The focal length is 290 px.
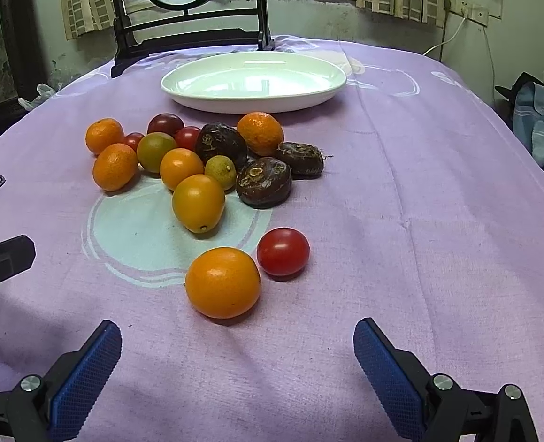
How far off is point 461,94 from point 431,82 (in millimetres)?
65

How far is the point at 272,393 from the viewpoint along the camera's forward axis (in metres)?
0.12

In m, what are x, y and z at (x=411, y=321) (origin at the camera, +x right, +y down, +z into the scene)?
(0.084, 0.057, 0.149)

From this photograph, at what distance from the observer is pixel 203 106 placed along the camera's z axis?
30.2cm

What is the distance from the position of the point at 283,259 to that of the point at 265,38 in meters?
0.55

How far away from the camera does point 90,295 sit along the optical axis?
159 millimetres

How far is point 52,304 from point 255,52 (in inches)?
19.26

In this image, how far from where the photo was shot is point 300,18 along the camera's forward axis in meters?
0.98

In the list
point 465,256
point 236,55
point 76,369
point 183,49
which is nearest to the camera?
point 76,369

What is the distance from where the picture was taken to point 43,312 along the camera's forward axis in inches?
5.75

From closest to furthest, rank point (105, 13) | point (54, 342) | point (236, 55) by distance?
point (54, 342), point (236, 55), point (105, 13)

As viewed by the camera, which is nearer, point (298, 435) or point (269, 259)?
point (298, 435)

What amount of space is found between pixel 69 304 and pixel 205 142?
162mm

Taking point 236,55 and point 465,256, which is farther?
point 236,55

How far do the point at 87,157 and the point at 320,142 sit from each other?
0.26 meters

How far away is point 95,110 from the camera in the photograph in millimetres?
386

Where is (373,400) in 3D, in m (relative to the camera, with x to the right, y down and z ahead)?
(0.054, 0.088, 0.118)

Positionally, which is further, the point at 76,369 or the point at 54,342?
the point at 54,342

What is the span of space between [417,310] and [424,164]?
0.17 metres

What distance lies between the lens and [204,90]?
38.9 cm

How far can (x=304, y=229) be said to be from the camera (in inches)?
7.96

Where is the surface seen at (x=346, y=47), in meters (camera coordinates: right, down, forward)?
(0.180, -0.398, 0.563)

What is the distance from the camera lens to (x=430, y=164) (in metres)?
0.26
